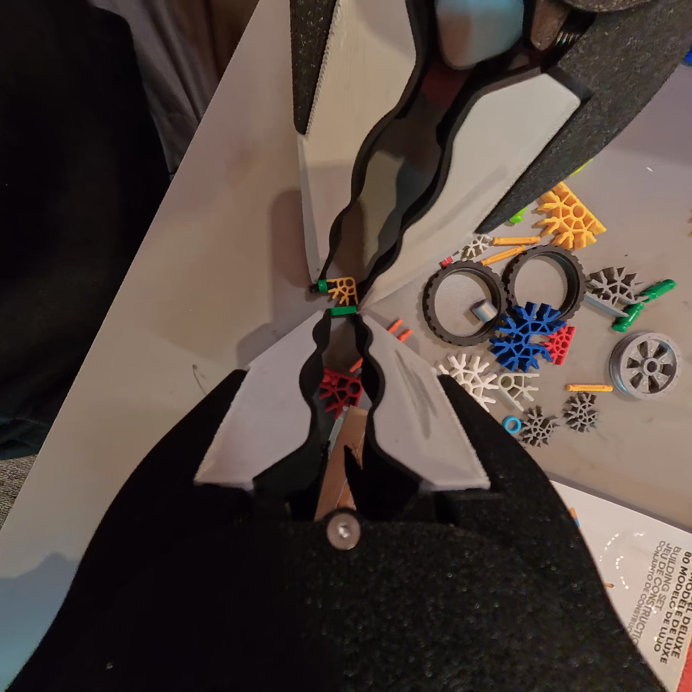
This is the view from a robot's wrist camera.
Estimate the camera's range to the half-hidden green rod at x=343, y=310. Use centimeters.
14.9 centimeters.
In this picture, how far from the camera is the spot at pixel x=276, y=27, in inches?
5.6 inches.
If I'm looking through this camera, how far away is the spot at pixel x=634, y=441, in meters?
0.172 meters.
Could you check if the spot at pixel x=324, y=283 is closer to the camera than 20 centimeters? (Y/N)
Y.
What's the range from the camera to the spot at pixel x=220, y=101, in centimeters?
14.2 centimeters.
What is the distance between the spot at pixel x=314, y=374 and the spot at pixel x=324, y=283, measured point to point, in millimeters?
60 millimeters.
